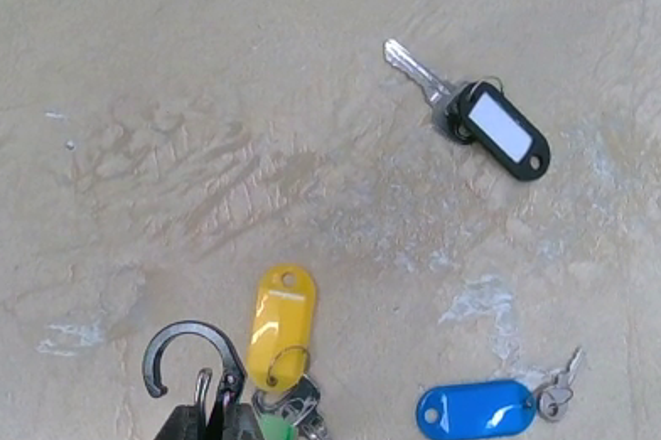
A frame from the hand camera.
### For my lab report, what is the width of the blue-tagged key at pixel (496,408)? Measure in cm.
I'd estimate 2.3 centimetres.

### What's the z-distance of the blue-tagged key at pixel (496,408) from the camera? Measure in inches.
10.2 inches, roughly.

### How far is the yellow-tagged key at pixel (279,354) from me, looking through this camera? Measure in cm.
The camera is 24.6 centimetres from the yellow-tagged key at pixel (279,354).

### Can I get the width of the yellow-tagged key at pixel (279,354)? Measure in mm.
Around 21 millimetres, I'd say.

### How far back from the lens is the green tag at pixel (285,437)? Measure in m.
Estimated at 0.250 metres.

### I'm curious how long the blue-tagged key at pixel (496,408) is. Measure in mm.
Roughly 49 millimetres.

